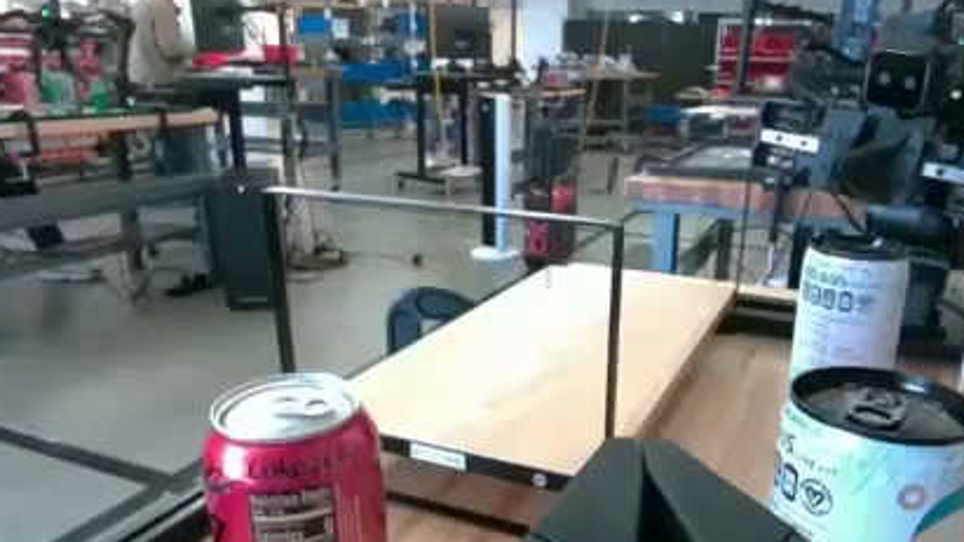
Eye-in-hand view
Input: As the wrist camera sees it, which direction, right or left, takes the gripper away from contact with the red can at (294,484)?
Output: right
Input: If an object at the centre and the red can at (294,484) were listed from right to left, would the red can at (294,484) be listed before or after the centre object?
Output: after
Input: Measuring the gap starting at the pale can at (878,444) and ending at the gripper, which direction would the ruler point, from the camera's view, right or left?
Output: left
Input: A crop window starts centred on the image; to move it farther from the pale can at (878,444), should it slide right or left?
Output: left
